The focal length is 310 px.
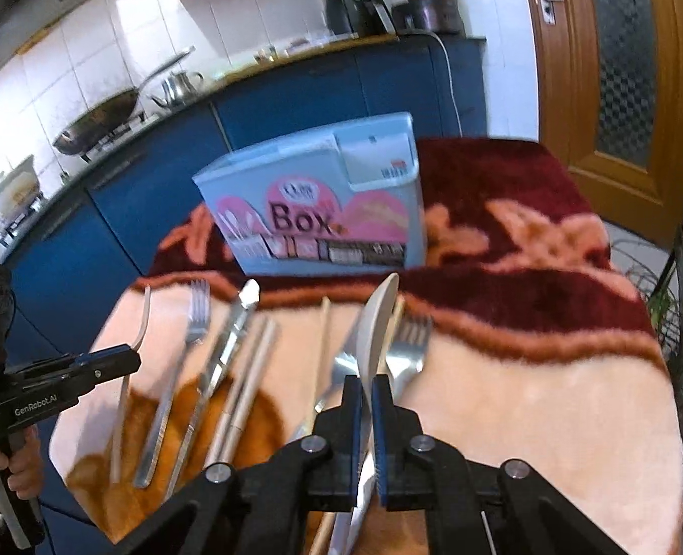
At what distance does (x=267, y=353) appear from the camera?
0.22 metres

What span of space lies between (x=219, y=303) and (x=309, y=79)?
30.49 inches

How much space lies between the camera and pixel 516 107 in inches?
44.83

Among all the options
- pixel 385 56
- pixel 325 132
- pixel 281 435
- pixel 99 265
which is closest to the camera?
pixel 281 435

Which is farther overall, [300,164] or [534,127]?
[534,127]

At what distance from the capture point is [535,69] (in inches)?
36.45

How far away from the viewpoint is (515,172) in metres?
0.33

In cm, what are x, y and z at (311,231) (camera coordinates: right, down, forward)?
(-2.4, -3.7, 24.4)

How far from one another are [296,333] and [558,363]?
18.3 centimetres

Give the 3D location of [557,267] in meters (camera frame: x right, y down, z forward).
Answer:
(0.172, -0.012, 0.203)

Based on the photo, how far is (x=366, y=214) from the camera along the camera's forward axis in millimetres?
224

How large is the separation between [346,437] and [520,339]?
0.15 metres

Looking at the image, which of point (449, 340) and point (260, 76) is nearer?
point (449, 340)

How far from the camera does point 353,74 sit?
0.83 m

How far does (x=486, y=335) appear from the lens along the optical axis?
0.18m

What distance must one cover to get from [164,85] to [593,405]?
1.34m

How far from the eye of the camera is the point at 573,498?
3.54 inches

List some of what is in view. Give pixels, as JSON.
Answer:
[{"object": "pale spoon", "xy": [377, 323]}]
